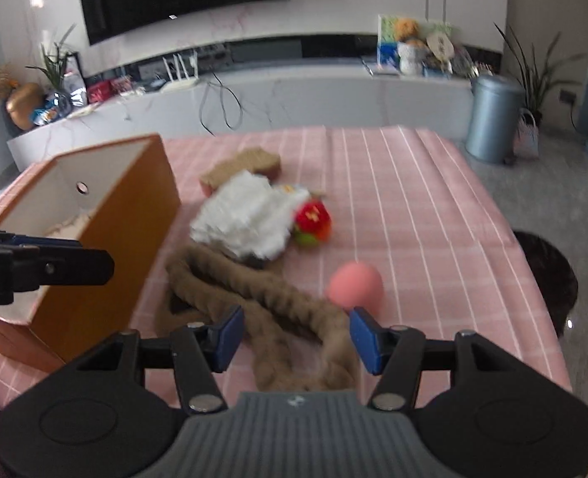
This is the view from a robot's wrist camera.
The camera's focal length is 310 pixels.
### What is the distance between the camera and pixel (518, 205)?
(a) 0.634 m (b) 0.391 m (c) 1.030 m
c

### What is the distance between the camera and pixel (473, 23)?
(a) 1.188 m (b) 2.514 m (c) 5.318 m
a

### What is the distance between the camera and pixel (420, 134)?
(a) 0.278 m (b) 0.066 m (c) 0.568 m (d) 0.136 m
c

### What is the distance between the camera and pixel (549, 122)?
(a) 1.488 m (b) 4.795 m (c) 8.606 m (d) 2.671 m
a

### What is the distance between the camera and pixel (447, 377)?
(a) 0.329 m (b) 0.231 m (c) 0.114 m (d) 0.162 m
b

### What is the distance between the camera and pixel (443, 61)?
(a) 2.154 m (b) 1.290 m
b

